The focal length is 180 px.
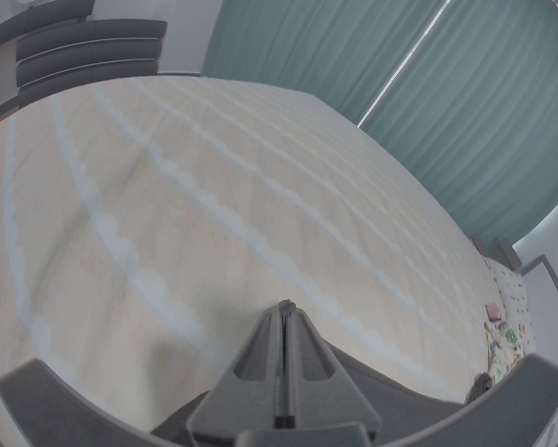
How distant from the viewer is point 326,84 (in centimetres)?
106.0

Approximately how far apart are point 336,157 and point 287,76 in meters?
1.290

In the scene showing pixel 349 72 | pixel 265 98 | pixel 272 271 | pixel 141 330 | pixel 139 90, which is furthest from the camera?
pixel 349 72

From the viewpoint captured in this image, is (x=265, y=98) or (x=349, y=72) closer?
(x=265, y=98)

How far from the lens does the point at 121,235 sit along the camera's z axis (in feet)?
0.324

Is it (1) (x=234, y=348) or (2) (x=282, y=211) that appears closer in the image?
(1) (x=234, y=348)

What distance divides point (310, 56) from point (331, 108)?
0.603 m

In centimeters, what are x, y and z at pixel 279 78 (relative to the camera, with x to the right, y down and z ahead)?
(-0.3, -116.2, 118.6)

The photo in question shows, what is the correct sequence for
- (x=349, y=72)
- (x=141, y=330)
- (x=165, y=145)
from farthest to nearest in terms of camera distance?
(x=349, y=72) → (x=165, y=145) → (x=141, y=330)

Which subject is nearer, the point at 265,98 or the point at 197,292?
the point at 197,292

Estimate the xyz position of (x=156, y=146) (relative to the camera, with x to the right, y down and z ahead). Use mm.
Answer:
(-130, -80, 159)

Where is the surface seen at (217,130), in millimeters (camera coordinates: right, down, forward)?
(-86, -129, 226)

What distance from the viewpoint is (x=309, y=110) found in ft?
1.819

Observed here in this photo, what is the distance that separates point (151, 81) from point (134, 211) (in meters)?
0.335

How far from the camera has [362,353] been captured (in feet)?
0.398

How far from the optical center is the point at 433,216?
511 millimetres

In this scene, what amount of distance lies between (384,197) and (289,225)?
11.10 inches

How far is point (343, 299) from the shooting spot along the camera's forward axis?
14.7 cm

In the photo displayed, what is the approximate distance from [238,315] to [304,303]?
51mm

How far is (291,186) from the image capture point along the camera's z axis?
212mm

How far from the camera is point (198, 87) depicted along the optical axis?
305 millimetres

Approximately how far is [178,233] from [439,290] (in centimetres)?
39.3

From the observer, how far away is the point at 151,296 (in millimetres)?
89
